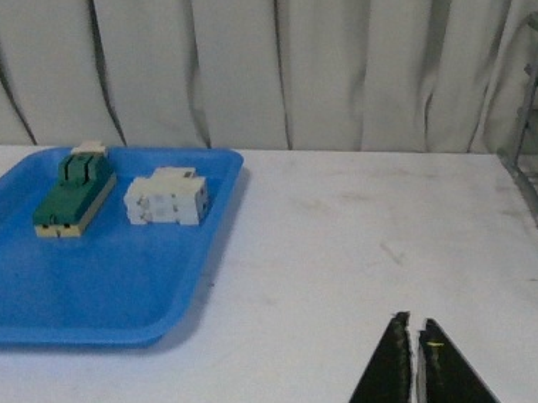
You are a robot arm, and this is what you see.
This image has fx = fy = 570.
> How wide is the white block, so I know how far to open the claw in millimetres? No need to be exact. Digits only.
86
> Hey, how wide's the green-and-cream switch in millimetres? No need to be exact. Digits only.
56
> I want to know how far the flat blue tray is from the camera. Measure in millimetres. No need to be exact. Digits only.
539
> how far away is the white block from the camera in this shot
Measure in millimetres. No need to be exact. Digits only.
578
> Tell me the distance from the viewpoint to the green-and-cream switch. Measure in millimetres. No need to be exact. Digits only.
601
